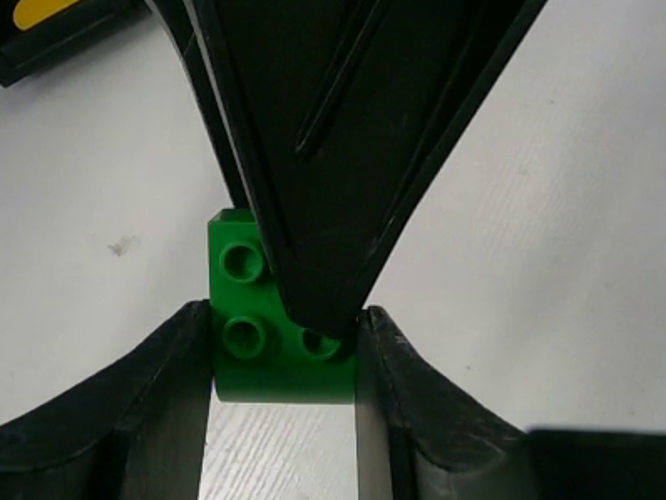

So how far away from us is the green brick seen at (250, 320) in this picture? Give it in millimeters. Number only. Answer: 131
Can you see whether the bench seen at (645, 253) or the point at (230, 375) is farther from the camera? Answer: bench seen at (645, 253)
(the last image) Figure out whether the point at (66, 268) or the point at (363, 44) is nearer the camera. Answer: point at (363, 44)
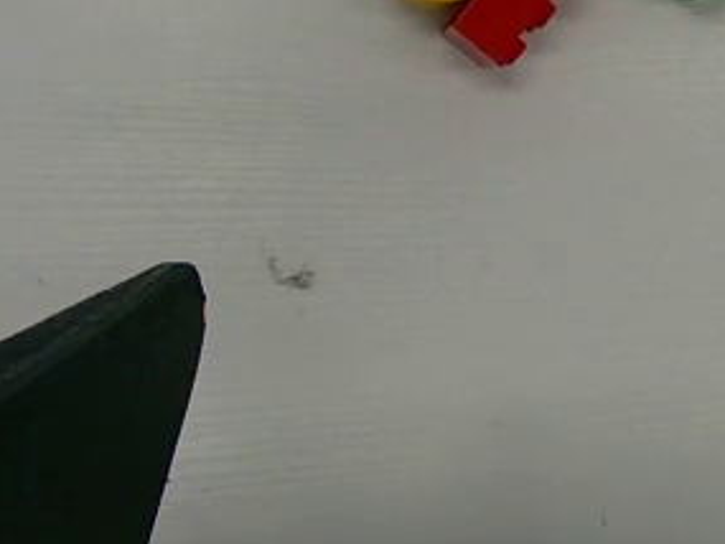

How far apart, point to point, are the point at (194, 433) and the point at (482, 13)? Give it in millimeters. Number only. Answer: 170
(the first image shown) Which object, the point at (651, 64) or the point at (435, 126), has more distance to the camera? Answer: point at (651, 64)
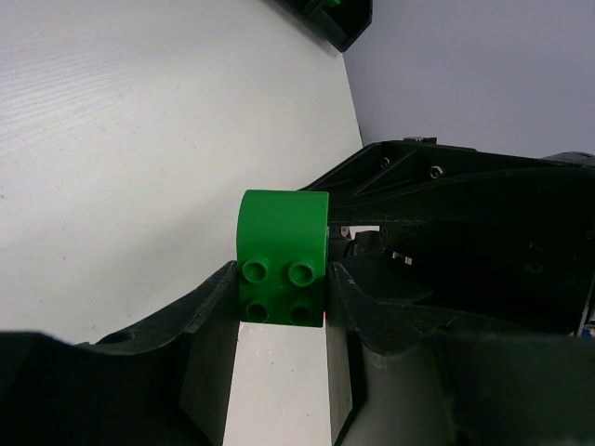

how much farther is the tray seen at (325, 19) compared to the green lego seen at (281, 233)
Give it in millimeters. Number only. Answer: 420
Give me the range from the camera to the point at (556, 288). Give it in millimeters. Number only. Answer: 137
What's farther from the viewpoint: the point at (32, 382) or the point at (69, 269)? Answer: point at (69, 269)
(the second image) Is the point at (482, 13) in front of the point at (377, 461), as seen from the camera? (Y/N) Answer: Y
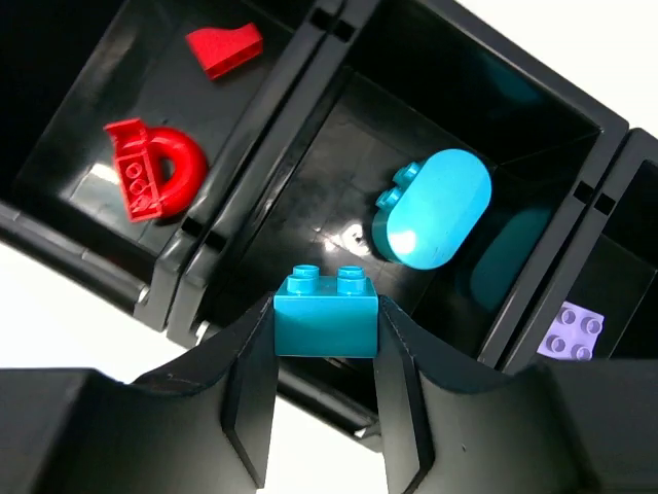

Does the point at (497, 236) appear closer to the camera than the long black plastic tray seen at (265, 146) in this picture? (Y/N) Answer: N
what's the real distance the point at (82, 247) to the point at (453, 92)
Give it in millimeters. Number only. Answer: 182
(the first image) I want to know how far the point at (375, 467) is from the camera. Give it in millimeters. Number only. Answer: 92
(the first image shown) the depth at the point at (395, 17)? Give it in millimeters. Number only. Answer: 113
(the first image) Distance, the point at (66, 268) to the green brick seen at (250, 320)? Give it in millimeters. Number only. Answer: 363
